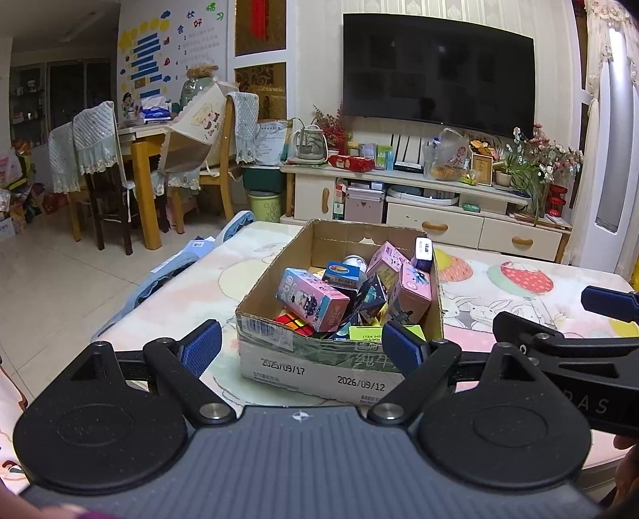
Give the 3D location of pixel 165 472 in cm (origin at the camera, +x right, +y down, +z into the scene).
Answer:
(-2.7, 4.2, 4.1)

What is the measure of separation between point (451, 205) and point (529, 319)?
1142 mm

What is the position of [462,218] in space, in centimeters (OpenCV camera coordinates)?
(75.7, -17.4, 132.9)

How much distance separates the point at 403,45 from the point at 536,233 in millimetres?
1237

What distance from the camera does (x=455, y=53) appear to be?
1215mm

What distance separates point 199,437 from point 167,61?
317.5 cm

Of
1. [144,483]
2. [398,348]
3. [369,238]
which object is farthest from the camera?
[369,238]

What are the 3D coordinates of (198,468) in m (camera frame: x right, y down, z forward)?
(-0.021, 0.040, 0.043)

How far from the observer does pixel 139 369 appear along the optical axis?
0.279 ft

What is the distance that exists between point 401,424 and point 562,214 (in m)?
1.78

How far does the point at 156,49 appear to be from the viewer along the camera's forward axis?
2.22 m

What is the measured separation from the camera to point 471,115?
1.32 meters

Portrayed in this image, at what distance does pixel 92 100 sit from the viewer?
266.7 cm

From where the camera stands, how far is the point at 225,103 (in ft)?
4.69

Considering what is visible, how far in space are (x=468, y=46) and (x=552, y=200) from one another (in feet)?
3.11

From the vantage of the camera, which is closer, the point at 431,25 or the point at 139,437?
the point at 139,437

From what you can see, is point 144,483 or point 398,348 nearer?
point 144,483

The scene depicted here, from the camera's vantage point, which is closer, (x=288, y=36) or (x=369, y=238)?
(x=369, y=238)

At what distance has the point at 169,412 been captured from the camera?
55 millimetres

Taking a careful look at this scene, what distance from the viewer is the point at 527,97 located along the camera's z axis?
43.87 inches

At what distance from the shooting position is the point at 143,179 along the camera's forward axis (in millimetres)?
1528

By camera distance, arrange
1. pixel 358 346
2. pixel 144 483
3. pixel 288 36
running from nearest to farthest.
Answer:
pixel 144 483
pixel 358 346
pixel 288 36

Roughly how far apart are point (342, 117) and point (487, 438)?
187.5cm
